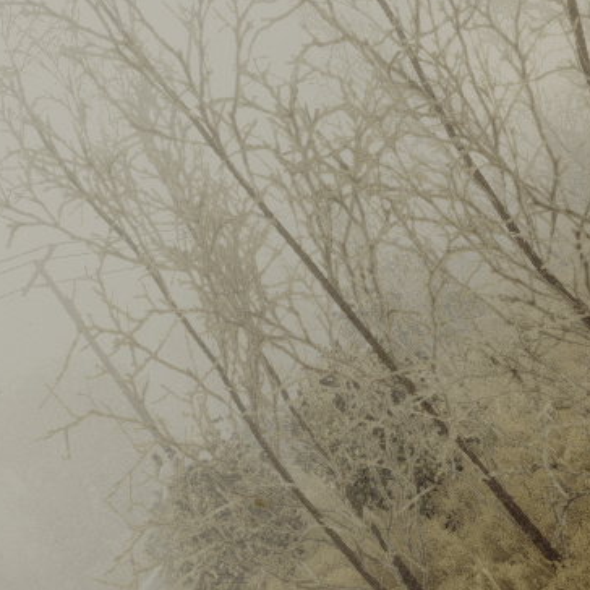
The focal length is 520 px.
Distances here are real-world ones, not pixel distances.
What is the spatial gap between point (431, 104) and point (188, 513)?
33.4ft

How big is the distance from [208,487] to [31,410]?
29413mm

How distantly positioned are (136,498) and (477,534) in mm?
33533

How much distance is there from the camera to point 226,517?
11.7 m

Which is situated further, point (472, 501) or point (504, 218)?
point (472, 501)

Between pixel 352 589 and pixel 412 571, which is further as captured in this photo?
pixel 412 571

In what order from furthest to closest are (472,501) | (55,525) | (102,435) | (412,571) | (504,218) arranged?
(102,435)
(55,525)
(472,501)
(412,571)
(504,218)

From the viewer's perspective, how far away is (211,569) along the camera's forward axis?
11785 mm

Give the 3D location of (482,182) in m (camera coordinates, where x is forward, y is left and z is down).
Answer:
(5.30, -1.80, -1.13)

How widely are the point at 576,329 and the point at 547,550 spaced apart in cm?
243

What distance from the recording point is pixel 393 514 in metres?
7.04

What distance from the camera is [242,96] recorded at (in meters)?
6.38

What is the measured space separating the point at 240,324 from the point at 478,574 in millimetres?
3974

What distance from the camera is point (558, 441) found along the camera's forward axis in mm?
8403

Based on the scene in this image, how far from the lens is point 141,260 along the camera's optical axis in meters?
7.20

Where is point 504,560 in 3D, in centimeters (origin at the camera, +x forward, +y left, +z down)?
(719, -260, 335)

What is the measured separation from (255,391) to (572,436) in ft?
14.1

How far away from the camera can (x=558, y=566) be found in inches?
234

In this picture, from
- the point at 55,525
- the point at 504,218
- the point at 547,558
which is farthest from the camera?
the point at 55,525

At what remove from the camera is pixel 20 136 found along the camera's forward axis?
784 cm

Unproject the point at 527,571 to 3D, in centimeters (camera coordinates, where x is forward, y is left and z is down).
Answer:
(649, -259, 313)

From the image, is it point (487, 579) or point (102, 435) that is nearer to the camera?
point (487, 579)
